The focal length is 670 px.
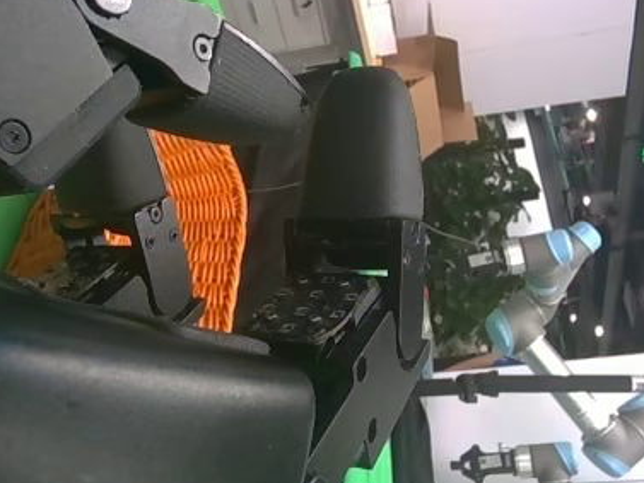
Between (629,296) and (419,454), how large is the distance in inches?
176.94

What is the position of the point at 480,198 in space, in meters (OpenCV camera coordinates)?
(1.026, -0.277, 4.275)

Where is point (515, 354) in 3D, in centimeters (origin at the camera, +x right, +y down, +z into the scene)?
(48.5, 28.2, 167.0)

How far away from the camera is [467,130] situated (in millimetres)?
2667

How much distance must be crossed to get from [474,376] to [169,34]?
2.889 ft

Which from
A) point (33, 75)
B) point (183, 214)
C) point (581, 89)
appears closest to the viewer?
point (33, 75)

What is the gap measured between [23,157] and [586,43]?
283.8 cm

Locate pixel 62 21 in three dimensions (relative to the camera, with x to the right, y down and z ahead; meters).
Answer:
(-0.039, -0.033, 0.099)

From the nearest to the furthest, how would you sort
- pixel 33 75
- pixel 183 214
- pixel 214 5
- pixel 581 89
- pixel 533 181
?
pixel 33 75 < pixel 183 214 < pixel 214 5 < pixel 581 89 < pixel 533 181

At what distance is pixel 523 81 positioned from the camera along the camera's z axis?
106.81 inches

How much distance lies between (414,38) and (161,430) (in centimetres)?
252.8

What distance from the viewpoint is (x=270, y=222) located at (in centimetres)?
120.6

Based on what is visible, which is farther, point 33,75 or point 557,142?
point 557,142

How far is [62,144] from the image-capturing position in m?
0.102

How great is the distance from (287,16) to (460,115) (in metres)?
0.795

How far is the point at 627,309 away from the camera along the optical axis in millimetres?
5320

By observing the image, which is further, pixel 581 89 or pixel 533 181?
pixel 533 181

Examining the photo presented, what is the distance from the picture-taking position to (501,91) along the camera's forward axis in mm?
2744

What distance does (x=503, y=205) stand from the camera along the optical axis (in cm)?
435.1

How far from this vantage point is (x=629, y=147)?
4616 mm

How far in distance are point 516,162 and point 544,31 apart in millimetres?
2024

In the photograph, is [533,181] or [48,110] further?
[533,181]

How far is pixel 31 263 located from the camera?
1.302 feet
